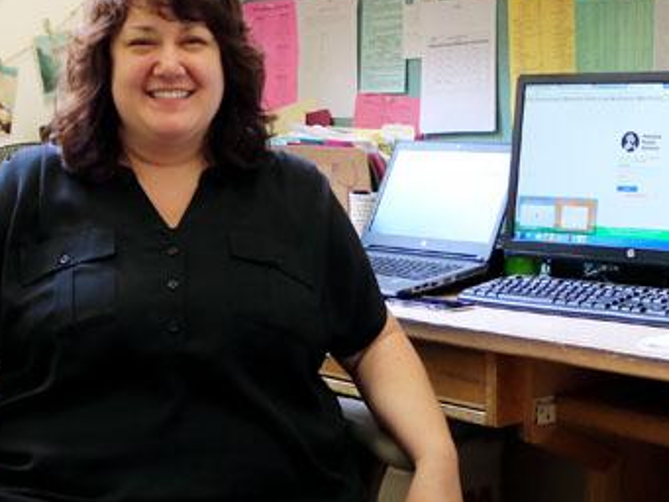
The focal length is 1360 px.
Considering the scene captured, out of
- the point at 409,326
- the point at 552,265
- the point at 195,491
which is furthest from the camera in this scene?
the point at 552,265

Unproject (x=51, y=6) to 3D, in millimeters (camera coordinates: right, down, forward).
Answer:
(-616, -535, 2994)

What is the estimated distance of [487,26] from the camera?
2571 mm

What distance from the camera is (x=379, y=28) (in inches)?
110

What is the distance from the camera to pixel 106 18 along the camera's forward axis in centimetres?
165

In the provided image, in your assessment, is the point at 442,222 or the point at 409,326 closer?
the point at 409,326

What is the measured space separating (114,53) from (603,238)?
2.91 feet

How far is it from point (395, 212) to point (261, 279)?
2.94 feet

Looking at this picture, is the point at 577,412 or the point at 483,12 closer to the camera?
the point at 577,412

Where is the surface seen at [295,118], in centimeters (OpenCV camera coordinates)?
(-9, -29, 301)

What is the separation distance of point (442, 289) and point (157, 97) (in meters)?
0.69

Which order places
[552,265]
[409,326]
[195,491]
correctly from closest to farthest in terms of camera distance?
[195,491], [409,326], [552,265]

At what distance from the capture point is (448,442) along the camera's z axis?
5.34ft

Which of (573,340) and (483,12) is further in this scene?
(483,12)

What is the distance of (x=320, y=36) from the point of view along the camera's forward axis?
2934 millimetres

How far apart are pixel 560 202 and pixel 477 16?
537 mm

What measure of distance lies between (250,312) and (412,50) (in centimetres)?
128

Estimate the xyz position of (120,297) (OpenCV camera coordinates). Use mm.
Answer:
(-239, 51, 1554)

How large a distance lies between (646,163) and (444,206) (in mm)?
426

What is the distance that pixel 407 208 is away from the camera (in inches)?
96.8

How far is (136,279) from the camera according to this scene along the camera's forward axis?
1.57 metres

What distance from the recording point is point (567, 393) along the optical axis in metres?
1.94

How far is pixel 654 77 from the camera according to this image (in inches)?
83.0
